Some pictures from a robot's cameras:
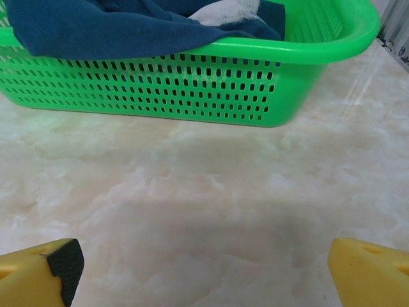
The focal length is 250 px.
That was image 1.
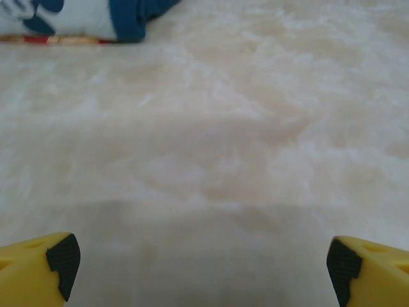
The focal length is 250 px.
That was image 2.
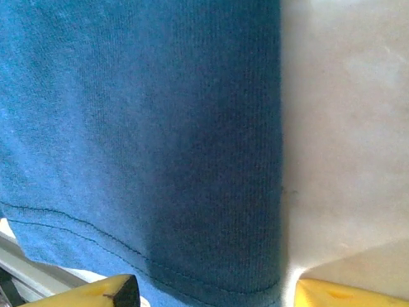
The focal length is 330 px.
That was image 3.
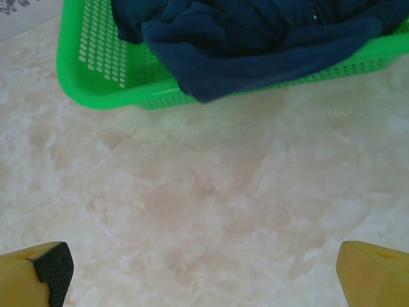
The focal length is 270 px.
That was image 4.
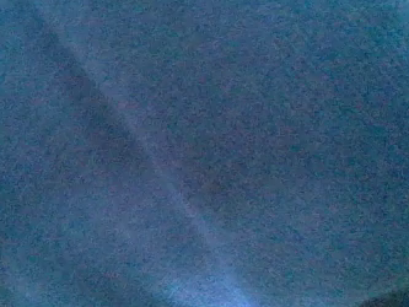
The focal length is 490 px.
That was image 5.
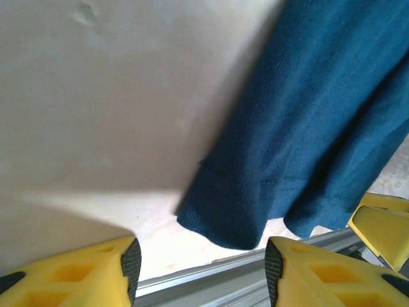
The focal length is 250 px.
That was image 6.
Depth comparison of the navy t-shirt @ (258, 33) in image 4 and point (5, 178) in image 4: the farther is point (5, 178) in image 4.
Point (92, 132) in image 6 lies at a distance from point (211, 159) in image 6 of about 42 mm.
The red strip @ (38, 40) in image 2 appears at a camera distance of 270 mm.
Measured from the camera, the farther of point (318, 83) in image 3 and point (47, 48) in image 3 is point (47, 48) in image 3.
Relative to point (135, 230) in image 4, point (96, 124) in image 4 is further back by 55 mm.
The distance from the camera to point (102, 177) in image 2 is 168 mm.
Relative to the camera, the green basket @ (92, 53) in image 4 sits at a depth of 304 mm.
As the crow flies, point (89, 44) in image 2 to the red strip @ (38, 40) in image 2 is 56 mm.
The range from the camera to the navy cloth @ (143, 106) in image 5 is 76 mm.
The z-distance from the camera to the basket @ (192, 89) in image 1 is 203 mm.
